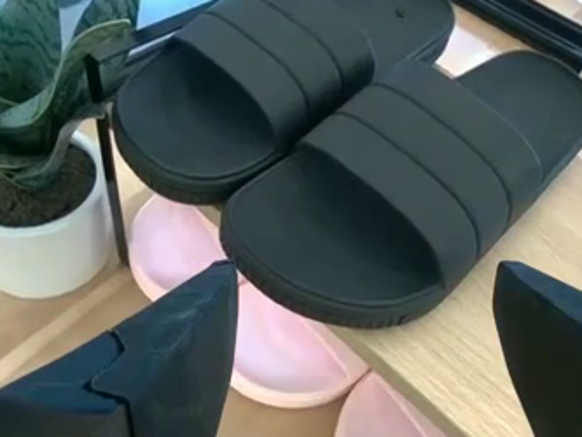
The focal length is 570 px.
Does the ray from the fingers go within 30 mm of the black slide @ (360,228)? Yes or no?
No
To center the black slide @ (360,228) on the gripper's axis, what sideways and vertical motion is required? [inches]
Right 0.6 in; down 1.8 in
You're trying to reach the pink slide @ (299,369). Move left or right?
Left
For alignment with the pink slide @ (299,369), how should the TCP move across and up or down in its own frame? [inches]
Left 0.5 in; down 7.2 in
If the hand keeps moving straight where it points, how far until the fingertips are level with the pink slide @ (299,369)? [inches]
8.4 in
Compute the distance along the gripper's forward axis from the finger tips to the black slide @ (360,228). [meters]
0.134 m
